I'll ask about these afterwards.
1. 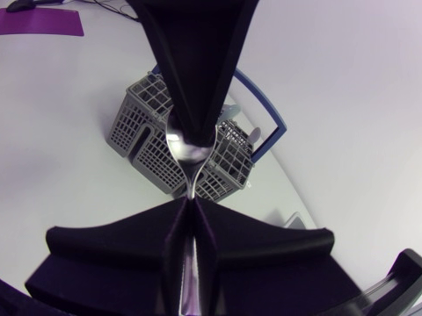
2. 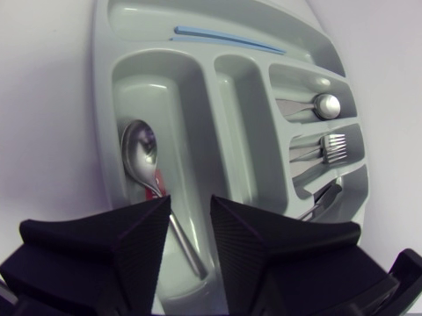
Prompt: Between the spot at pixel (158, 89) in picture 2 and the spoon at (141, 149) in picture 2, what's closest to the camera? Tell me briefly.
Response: The spoon at (141, 149) in picture 2, it seems.

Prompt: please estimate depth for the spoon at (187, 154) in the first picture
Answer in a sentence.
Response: The camera is 11.2 cm from the spoon at (187, 154) in the first picture.

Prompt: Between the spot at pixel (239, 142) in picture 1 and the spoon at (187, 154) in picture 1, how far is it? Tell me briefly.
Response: Estimated: 24.4 cm.

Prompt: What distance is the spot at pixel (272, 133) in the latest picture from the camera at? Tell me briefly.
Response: Depth: 14.6 cm.

